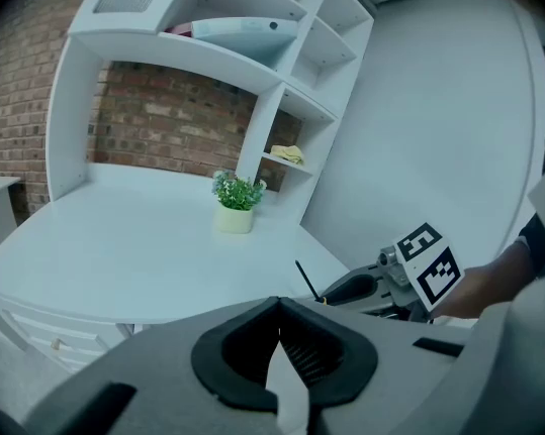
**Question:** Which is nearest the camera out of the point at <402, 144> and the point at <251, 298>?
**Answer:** The point at <251, 298>

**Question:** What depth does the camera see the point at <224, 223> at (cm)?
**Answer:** 45.6 cm

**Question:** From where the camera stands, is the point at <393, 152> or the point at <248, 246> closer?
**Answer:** The point at <248, 246>

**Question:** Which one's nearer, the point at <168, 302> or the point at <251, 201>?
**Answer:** The point at <168, 302>

